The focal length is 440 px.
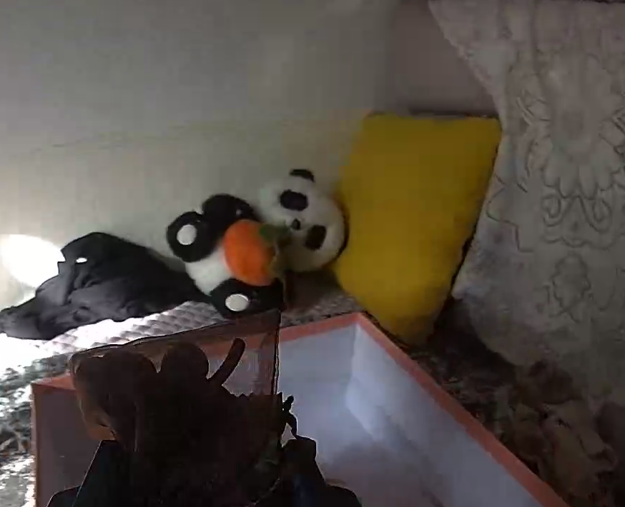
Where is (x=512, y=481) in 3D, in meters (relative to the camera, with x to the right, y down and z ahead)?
(0.167, 0.163, 0.286)

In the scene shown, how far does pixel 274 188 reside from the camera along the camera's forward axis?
0.784 meters

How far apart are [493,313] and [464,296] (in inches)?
2.30

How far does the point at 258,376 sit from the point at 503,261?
25.39 inches

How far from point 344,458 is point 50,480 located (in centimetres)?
30.5

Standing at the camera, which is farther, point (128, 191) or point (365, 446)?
point (128, 191)

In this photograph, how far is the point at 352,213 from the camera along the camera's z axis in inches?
32.85

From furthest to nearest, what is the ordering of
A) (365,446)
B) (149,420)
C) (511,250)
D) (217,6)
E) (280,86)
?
1. (280,86)
2. (217,6)
3. (511,250)
4. (365,446)
5. (149,420)

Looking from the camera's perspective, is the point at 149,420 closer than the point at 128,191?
Yes

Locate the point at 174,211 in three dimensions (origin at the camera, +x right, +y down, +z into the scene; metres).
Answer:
(-0.268, -0.089, 0.841)

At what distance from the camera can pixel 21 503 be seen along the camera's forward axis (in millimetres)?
325

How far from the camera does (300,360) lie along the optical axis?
471 mm

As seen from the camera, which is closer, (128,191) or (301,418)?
(301,418)

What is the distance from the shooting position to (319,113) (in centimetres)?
92.4

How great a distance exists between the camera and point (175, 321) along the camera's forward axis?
0.709m

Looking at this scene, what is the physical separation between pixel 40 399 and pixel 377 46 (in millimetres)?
961

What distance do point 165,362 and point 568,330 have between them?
0.619 metres

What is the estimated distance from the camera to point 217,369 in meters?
0.118

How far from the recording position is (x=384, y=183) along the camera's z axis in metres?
0.794

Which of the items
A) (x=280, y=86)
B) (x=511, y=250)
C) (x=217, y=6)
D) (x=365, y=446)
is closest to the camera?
(x=365, y=446)

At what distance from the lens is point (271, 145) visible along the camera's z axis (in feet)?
2.943

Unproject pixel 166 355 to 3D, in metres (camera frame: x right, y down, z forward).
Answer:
(-0.040, 0.028, 0.114)

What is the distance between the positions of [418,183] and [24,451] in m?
0.711
